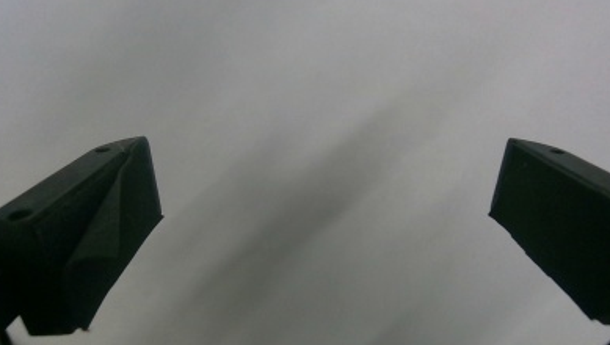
I want to know how far the spot at column 167, row 265 is from the camera. Answer in inches. Reply in plain English.
=> I'd say 5.5 inches.
Can you tell how much farther the camera is from the spot at column 190, row 68 than from the spot at column 13, row 284 (inches)? Reply in plain English.
=> I'd say 2.9 inches.
For the spot at column 104, row 149 and the spot at column 22, row 143, which is farther from the camera? Reply in plain English.
=> Farther: the spot at column 22, row 143
What distance is there between the spot at column 190, row 68 and the spot at column 104, row 149 (inches)? Reply in plain English.
=> About 2.4 inches apart.
what is distance of the spot at column 154, row 234 to the camera
Answer in inches. Reply in plain English.
=> The spot at column 154, row 234 sits about 5.4 inches away.
What's the camera depth reading for the spot at column 380, row 159 (inches)? Reply in plain English.
=> Estimated at 5.5 inches.
What's the spatial distance between the spot at column 380, row 159 and the spot at column 22, row 143 (inches)? Reply in plain English.
=> Just about 5.4 inches.
